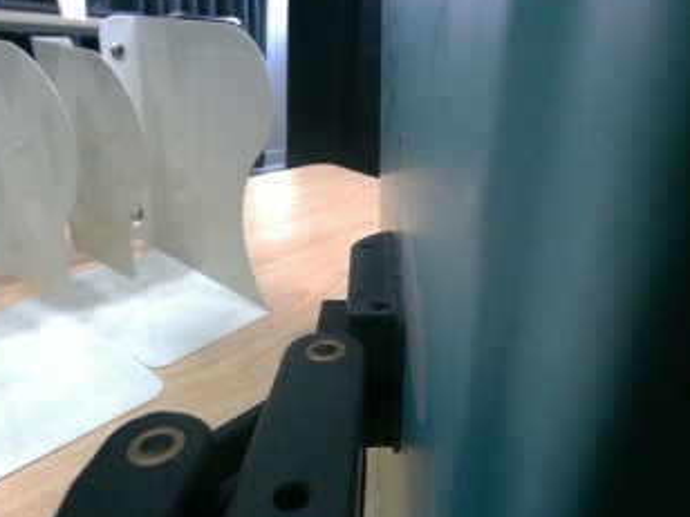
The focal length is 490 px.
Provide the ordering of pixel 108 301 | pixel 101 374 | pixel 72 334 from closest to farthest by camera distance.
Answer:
pixel 101 374 < pixel 72 334 < pixel 108 301

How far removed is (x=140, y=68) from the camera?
1.126 ft

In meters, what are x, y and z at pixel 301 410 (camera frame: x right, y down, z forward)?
(-0.006, 0.021, 0.067)

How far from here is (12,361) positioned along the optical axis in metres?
0.269

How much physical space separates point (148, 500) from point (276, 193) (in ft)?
1.671

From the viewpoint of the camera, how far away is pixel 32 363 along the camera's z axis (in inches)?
10.57

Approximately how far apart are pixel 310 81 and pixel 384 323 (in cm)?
146.9

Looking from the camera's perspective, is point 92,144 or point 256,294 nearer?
point 92,144

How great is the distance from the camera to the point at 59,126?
0.235m

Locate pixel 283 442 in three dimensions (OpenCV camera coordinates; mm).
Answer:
(-8, 23, 61)

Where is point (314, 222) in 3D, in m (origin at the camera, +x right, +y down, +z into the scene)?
(-0.029, -0.035, 0.481)

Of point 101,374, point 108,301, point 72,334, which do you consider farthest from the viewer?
point 108,301

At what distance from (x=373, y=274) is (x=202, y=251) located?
0.275m

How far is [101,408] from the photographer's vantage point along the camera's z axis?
0.795ft

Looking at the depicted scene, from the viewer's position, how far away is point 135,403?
0.806ft

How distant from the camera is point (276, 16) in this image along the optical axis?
2.116 meters

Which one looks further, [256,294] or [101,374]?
[256,294]

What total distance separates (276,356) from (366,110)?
4.320ft

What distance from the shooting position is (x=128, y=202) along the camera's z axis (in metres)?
0.294

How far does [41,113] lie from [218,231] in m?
0.128

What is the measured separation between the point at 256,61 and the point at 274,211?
0.239 meters

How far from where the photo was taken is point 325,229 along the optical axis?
0.467m
